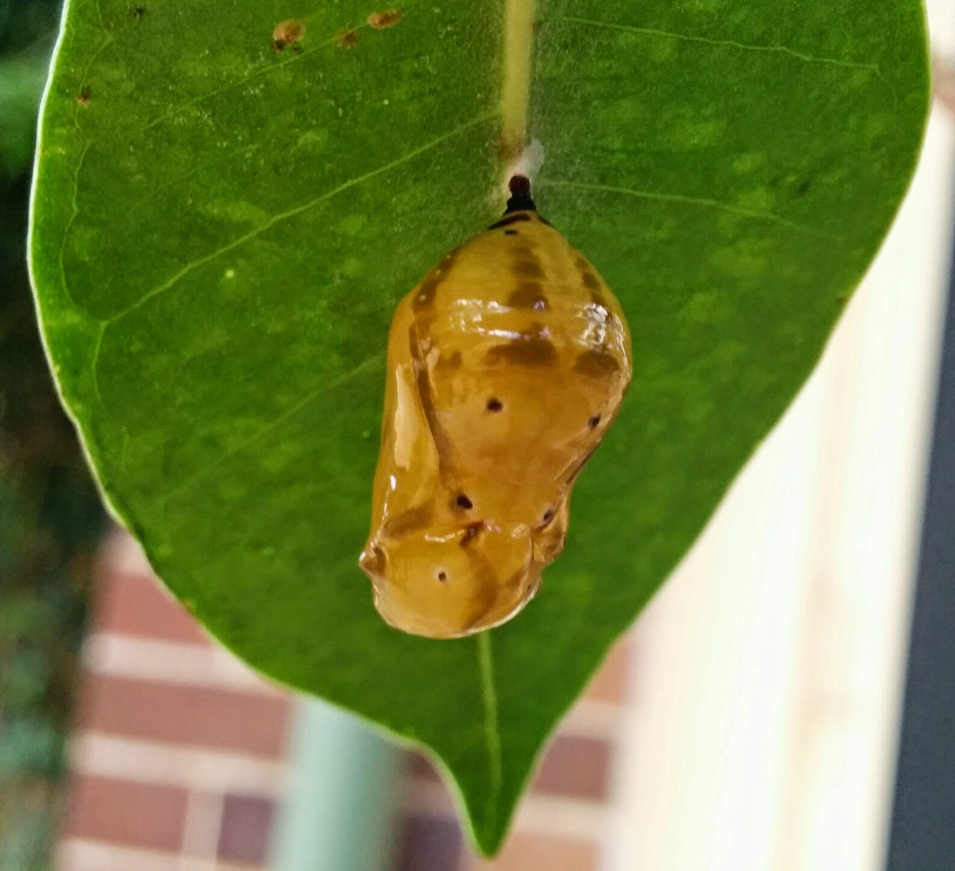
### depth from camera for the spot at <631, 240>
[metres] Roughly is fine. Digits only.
0.60

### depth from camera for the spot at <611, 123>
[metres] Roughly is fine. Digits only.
0.57

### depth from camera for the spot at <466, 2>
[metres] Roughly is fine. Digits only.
0.55

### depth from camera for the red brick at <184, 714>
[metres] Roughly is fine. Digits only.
1.55

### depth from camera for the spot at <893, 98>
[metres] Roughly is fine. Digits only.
0.57

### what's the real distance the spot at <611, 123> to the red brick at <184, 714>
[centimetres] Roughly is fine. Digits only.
109

